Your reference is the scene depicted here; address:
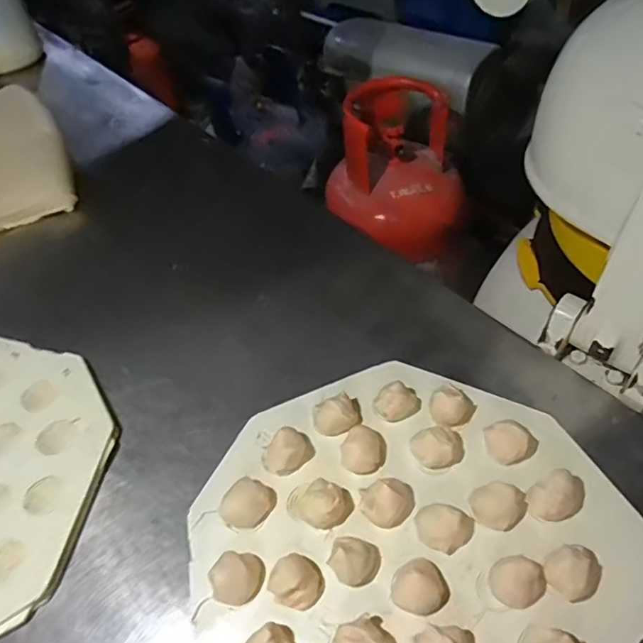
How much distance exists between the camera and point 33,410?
2.162 feet

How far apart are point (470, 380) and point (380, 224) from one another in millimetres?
584

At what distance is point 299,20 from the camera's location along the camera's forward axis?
165.2 centimetres

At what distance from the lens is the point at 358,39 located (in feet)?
4.312

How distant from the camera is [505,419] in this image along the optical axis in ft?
1.832

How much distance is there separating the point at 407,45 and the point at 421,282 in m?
0.808

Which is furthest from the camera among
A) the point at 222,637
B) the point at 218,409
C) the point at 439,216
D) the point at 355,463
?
the point at 439,216

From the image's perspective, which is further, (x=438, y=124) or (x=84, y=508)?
(x=438, y=124)

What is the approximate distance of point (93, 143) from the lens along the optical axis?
3.768ft

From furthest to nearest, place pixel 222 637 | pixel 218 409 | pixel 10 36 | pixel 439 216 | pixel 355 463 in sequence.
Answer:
pixel 10 36
pixel 439 216
pixel 218 409
pixel 355 463
pixel 222 637

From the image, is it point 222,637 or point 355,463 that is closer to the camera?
point 222,637

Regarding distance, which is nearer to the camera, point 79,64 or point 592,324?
point 592,324

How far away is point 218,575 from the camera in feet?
1.593

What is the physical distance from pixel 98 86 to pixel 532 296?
1.061 meters

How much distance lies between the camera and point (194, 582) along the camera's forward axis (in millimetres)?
508

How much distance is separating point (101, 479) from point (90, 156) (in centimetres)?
77.4

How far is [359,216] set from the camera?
113.2 cm

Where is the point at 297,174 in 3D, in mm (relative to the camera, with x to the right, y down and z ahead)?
(-49, -332, 1258)

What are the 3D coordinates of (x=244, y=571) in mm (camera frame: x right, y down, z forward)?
(-71, 238, 490)

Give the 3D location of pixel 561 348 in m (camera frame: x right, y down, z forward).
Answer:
(0.298, 0.034, 0.625)

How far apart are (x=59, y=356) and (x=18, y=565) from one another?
26.1 centimetres

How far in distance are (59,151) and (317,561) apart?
883 millimetres

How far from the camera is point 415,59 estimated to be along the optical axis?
1.277 metres
